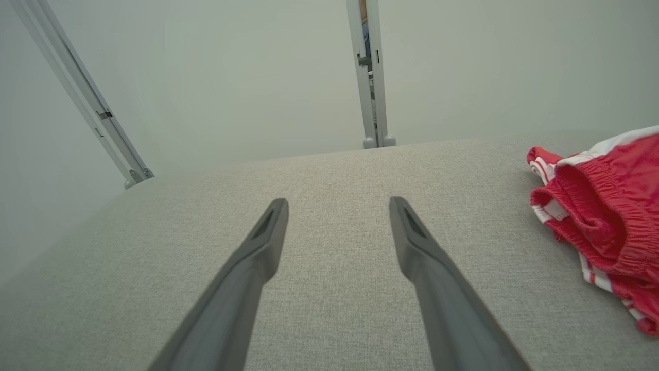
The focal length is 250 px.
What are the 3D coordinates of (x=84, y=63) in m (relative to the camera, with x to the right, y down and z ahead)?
(-0.904, -0.448, 0.896)

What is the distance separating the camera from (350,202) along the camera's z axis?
0.354 metres

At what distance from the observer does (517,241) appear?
0.253 metres

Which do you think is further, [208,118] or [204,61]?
[208,118]

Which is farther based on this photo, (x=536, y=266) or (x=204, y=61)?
(x=204, y=61)

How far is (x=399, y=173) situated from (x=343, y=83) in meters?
0.512

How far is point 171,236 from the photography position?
0.378 meters

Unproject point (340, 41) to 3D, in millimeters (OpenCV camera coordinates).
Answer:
(36, -418, 738)

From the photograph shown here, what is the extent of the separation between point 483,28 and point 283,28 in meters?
0.551

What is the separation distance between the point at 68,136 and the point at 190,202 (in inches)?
29.19

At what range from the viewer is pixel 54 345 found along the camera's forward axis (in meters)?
0.271

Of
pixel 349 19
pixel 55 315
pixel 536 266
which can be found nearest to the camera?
pixel 536 266

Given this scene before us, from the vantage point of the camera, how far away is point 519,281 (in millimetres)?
222

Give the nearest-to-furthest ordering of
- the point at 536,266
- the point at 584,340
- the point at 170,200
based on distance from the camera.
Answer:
1. the point at 584,340
2. the point at 536,266
3. the point at 170,200

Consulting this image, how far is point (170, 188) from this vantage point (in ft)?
1.771

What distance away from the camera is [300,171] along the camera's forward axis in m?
0.470

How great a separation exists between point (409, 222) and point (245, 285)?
5.8 cm

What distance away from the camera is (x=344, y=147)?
0.920 meters

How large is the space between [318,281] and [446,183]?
22.1 centimetres

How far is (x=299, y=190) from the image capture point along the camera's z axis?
40.8 cm

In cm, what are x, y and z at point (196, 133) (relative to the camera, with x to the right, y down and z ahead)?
(-51.5, -20.0, 98.9)

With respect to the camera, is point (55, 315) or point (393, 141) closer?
point (55, 315)

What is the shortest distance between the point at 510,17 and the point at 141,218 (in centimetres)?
96.0
